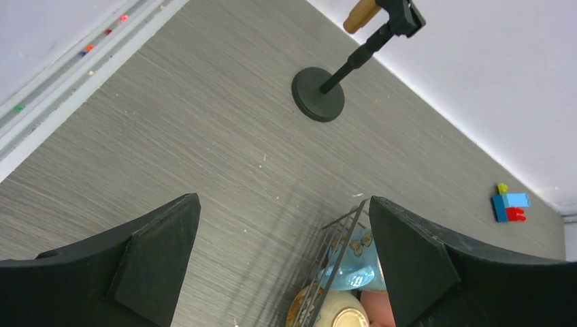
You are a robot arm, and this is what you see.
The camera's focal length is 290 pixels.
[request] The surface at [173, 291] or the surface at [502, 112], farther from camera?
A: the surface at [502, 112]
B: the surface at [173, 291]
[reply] A
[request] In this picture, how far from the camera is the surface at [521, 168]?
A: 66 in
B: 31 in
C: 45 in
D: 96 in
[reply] B
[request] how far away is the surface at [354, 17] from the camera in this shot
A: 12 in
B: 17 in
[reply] B
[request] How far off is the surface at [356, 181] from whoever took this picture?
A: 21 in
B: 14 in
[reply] A
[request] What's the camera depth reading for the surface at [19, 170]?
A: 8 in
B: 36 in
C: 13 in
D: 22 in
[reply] C
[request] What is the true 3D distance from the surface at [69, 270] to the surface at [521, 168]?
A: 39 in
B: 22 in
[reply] A
